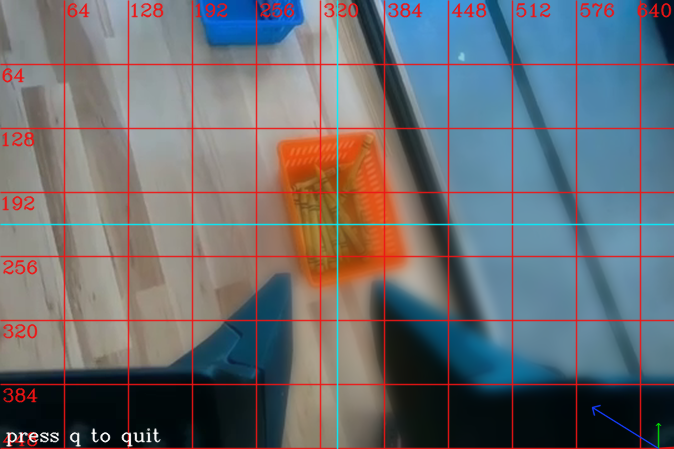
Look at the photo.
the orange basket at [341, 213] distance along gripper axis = 13.4 in.
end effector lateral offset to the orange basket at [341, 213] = Right 1.3 in.
